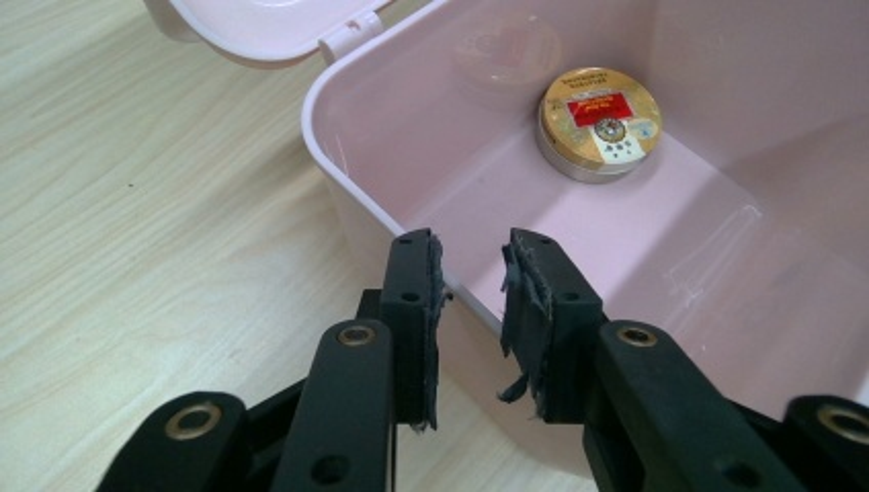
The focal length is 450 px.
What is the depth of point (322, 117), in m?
0.16
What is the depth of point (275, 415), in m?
0.07
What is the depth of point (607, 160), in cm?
24.4
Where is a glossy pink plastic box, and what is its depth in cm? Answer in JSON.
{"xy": [716, 244], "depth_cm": 25.2}
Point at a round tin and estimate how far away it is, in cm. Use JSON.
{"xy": [599, 126], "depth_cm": 25.3}
